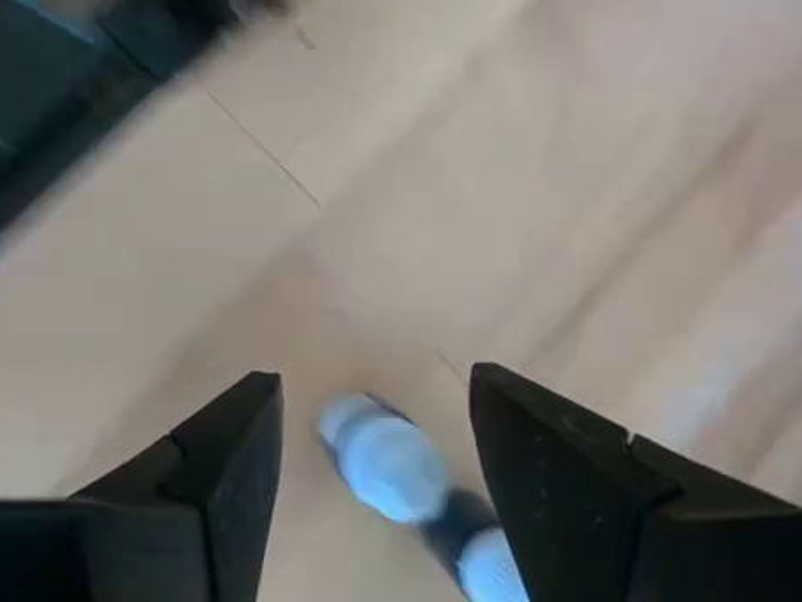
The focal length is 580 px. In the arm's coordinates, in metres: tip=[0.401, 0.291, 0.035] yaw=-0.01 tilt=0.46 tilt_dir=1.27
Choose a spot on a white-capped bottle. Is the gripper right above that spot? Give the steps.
White-capped bottle: at (383, 457)
Where the gripper would land: (349, 372)
Gap right in the image ≈ 0.000 m
Gap up in the image ≈ -0.013 m
Image right, in the arm's axes = (cos(yaw), sin(yaw)) = (cos(-0.01), sin(-0.01)) = (1.000, -0.010)
Image up, in the arm's axes = (-sin(yaw), cos(yaw)) = (0.010, 1.000)
Move = gap right * image right + gap up * image up = 0.000 * (1.000, -0.010) + (-0.013) * (0.010, 1.000) = (0.000, -0.013) m
Target = tip + move = (0.401, 0.291) + (0.000, -0.013) = (0.401, 0.278) m
Distance to move = sqrt(0.000^2 + (-0.013)^2) = 0.013 m
Lined up (within 0.02 m)? 0.013 < 0.02, so yes
